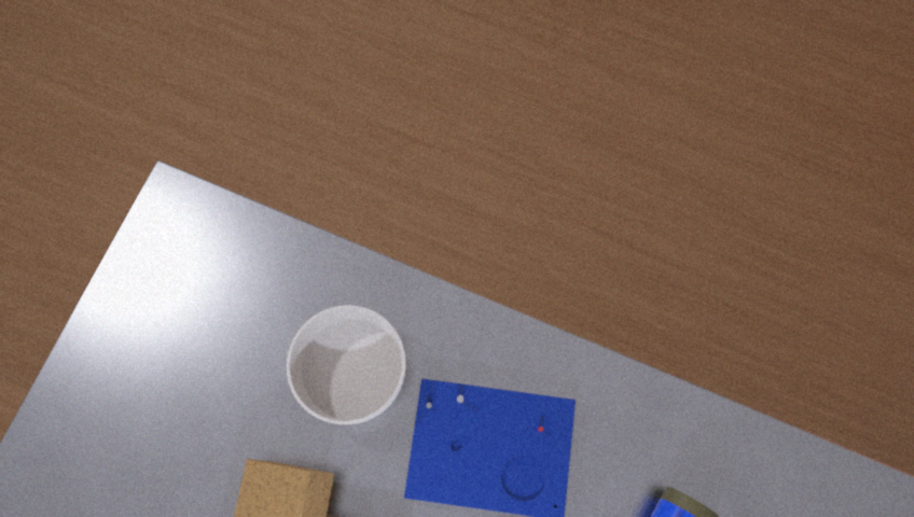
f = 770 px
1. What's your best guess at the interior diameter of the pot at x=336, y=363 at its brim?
12.2 cm.
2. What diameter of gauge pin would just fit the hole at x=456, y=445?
1.2 cm.
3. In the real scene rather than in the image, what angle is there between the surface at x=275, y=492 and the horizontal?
26 degrees.
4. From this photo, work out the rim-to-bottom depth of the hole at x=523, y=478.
0.4 cm.
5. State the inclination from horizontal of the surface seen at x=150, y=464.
0 degrees.
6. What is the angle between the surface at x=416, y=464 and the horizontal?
0 degrees.
